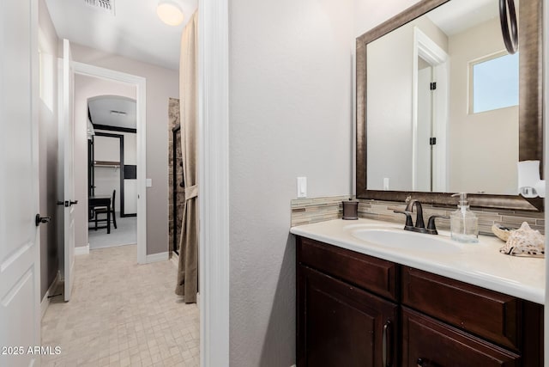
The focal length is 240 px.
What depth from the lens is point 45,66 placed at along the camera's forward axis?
2275 mm

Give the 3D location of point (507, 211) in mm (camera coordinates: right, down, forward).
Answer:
(1006, 119, 1030)

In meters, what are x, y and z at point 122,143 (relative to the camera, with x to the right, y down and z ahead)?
(-4.62, -1.20, 7.23)

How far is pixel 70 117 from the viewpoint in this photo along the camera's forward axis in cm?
217

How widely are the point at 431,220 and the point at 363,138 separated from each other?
0.66 meters

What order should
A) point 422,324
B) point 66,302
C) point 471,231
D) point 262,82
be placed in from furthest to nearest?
point 66,302
point 262,82
point 471,231
point 422,324

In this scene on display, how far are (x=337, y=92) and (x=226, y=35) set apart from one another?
0.79 m

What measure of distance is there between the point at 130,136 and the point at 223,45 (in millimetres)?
7712

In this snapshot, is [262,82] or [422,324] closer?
[422,324]

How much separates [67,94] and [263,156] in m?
2.06

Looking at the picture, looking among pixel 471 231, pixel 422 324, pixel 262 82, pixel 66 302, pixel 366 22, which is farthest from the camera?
pixel 66 302

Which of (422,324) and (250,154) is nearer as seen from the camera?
(422,324)

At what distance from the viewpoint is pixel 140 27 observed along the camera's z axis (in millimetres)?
2467

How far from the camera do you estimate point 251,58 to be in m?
1.18

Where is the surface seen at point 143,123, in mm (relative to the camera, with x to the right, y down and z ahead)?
(-1719, -789, 3135)

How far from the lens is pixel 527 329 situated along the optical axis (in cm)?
60

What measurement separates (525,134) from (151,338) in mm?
2416

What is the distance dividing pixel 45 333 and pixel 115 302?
0.49m

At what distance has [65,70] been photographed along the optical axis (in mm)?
2061

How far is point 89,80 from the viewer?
11.4 feet

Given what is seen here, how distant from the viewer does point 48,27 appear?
7.35ft

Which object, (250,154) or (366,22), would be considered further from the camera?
(366,22)

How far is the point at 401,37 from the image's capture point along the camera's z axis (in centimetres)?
142
